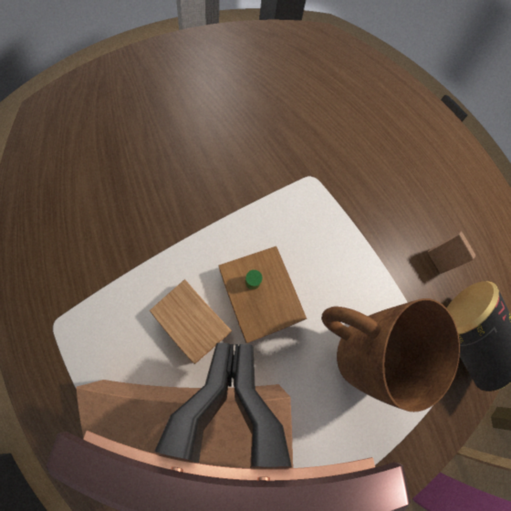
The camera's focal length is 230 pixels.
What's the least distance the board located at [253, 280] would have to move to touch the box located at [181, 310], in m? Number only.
0.007
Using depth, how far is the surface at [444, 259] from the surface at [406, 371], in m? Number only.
0.132
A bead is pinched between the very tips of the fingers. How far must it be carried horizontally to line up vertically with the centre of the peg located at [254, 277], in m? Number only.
0.052
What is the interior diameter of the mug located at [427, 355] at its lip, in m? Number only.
0.072
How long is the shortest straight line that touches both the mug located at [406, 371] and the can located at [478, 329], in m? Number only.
0.049
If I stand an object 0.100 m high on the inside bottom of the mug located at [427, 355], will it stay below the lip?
nope
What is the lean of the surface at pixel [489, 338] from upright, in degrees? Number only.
45
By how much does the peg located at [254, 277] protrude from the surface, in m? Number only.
0.014
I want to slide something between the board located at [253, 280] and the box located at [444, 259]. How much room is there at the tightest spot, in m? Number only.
0.173
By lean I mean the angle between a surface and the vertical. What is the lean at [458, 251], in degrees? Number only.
0
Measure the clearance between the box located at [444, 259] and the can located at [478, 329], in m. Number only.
0.029
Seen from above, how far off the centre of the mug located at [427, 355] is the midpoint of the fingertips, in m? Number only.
0.118
